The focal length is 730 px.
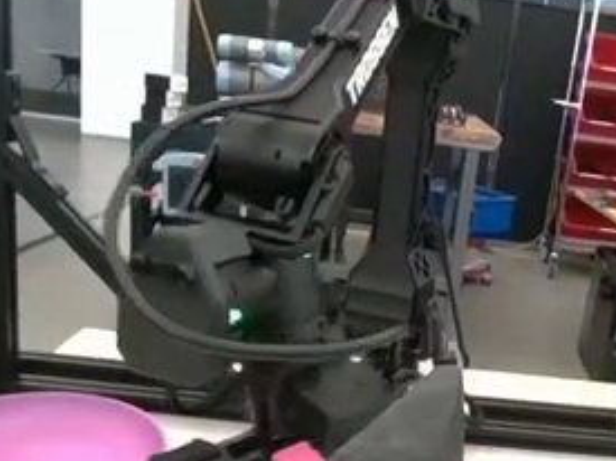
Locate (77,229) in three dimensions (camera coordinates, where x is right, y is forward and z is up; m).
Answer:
(-0.191, 0.674, 0.000)

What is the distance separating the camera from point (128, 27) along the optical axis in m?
5.20

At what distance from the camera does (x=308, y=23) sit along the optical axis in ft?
15.53

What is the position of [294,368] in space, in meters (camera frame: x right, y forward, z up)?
(-0.006, 0.413, -0.077)

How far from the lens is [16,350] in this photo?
731 millimetres

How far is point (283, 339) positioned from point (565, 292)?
3.73 m

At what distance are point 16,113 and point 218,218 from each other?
35.0 centimetres

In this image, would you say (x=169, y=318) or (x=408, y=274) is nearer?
(x=169, y=318)

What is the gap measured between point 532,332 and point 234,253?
309.5 centimetres

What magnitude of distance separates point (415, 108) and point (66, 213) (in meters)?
0.31

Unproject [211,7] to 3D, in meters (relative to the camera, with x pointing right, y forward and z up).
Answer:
(-0.565, 4.819, 1.385)

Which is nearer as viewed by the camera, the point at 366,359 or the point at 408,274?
the point at 366,359

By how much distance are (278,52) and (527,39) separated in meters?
2.23

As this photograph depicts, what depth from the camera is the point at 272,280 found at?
0.40m

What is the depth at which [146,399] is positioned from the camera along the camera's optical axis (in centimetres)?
70.8

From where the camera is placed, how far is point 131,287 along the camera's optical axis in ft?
1.23

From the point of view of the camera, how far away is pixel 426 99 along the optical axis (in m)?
0.60

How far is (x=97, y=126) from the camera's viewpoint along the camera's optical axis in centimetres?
533.6

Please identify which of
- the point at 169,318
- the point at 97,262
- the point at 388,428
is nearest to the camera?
the point at 388,428

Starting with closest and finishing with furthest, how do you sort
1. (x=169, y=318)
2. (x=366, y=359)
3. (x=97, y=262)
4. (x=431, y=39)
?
(x=169, y=318)
(x=366, y=359)
(x=431, y=39)
(x=97, y=262)

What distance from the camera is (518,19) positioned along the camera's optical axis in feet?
14.34

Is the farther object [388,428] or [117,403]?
[117,403]

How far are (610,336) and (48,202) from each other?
2.53 metres
